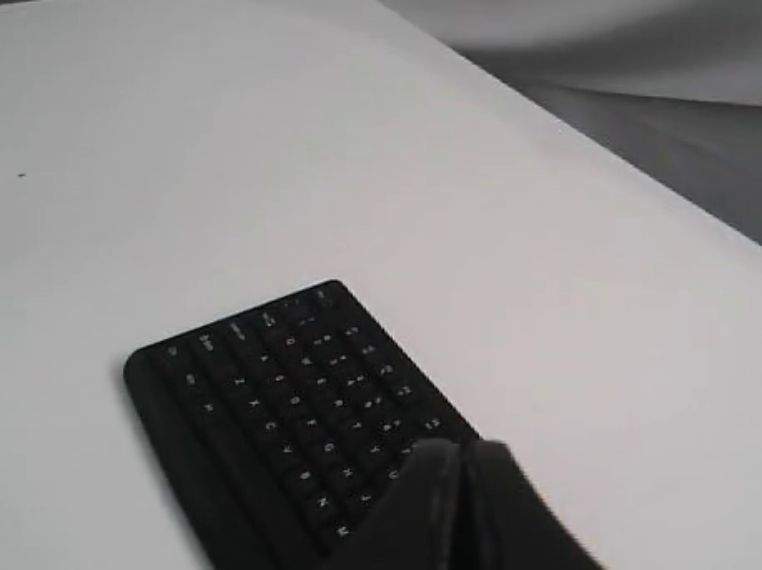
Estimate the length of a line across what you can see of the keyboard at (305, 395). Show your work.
True size ≈ 15.2 cm
Edges: (176, 500), (385, 332)
Apparent size = √((385 - 176)² + (500 - 332)²) = 268 px
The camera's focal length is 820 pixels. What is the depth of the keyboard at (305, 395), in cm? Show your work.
Depth = focal length · true size / apparent size = 820 · 15.2 / 268 = 46.5 cm
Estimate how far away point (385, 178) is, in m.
0.667
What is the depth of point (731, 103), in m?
0.750
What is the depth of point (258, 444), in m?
0.424
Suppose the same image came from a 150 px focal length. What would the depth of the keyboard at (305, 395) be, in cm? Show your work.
Depth = focal length · true size / apparent size = 150 · 15.2 / 268 = 8.5 cm
